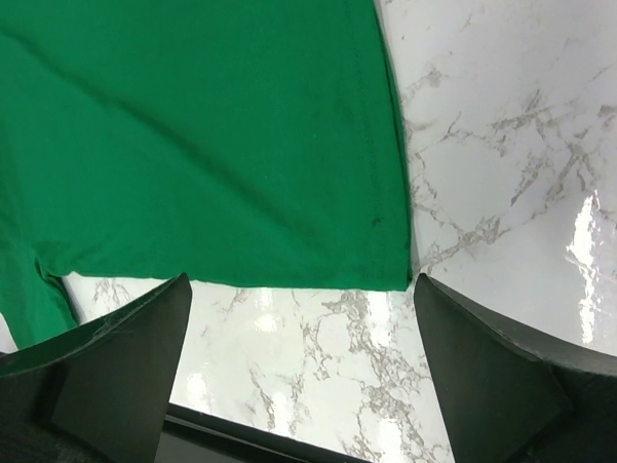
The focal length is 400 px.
Between the spot at (584, 125) and the spot at (122, 340), the one that lies farther from the camera is the spot at (584, 125).
The distance between the lens and the spot at (137, 449) is 0.103 metres.
By my estimate, the spot at (420, 373) is 0.242 metres from the camera.
Measured from the camera, the spot at (303, 113) is 0.245 metres away.
The depth at the spot at (569, 120) is 0.181 metres.
The spot at (268, 28) has a depth from the camera of 0.245 metres.
The spot at (584, 125) and the spot at (137, 449) sit about 0.212 metres from each other.
